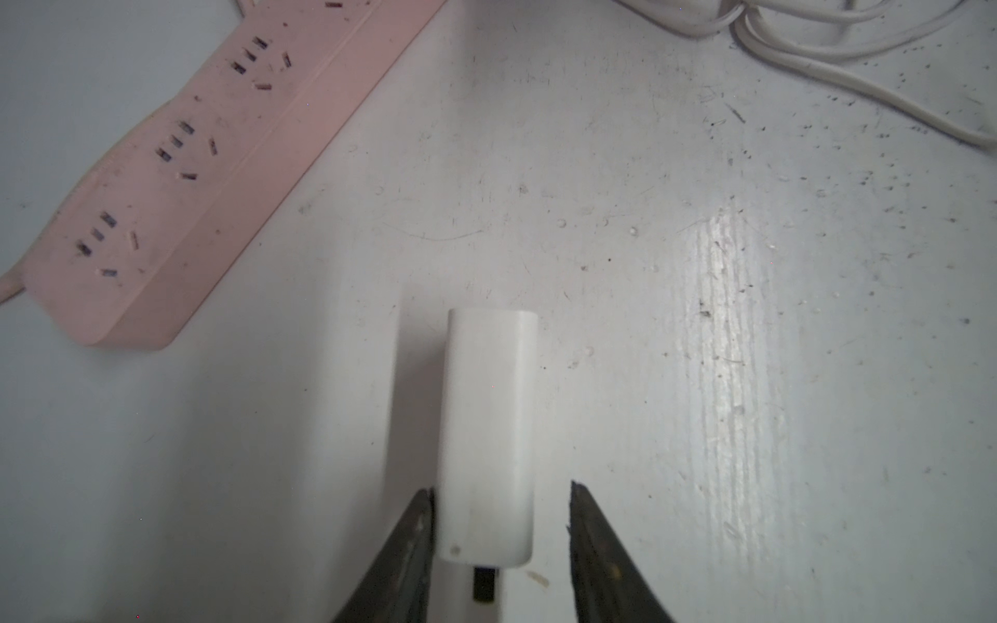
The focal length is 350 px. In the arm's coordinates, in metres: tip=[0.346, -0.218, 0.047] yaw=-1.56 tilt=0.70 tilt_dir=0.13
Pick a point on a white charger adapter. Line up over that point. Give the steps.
White charger adapter: at (488, 421)
Spot straight below the gripper: (496, 502)
Gap right in the image ≈ -0.001 m
Gap up in the image ≈ 0.021 m
Image right, in the arm's axes = (cos(yaw), sin(yaw)) = (cos(-1.56), sin(-1.56)) = (0.011, -1.000)
Image up, in the arm's axes = (-sin(yaw), cos(yaw)) = (1.000, 0.011)
Move = gap right * image right + gap up * image up = -0.001 * (0.011, -1.000) + 0.021 * (1.000, 0.011) = (0.021, 0.001) m
New position = tip + move = (0.346, -0.218) + (0.021, 0.001) = (0.367, -0.217) m
Length of the move = sqrt(0.021^2 + 0.001^2) = 0.021 m
Lined up before moving (within 0.02 m)? 0.021 >= 0.02, so no
